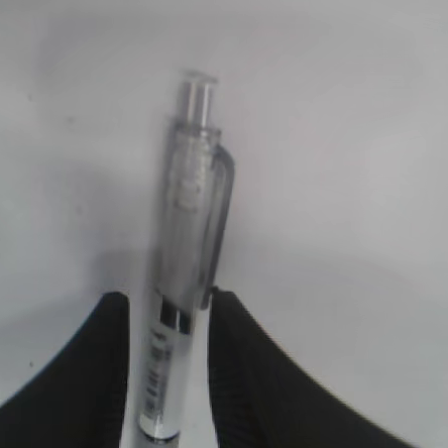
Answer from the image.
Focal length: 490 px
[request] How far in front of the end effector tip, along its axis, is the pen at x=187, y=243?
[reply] Roughly 0.3 in ahead of the tips.
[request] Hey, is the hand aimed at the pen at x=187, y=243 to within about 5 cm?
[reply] Yes.
